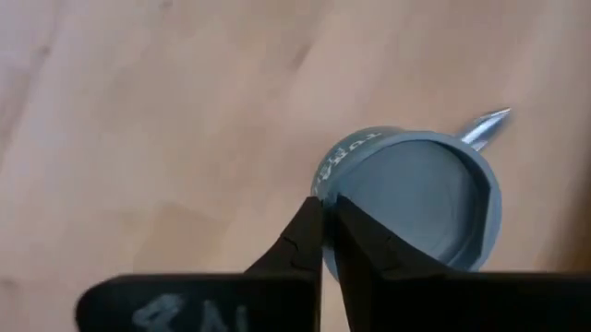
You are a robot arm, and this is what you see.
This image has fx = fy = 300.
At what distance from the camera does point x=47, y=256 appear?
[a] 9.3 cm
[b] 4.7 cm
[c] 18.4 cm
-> c
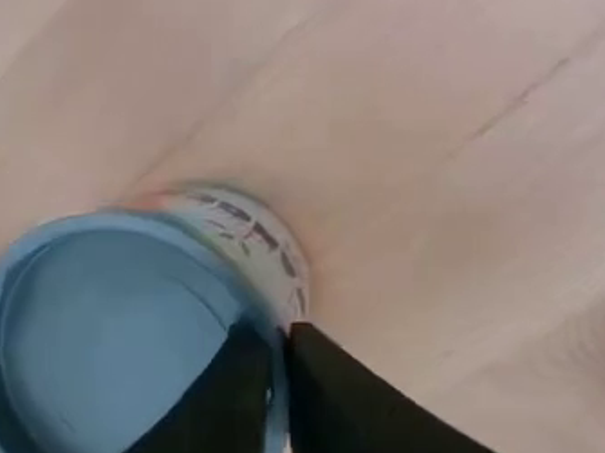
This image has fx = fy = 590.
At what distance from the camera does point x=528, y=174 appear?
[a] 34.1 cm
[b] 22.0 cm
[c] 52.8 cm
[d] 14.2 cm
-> d
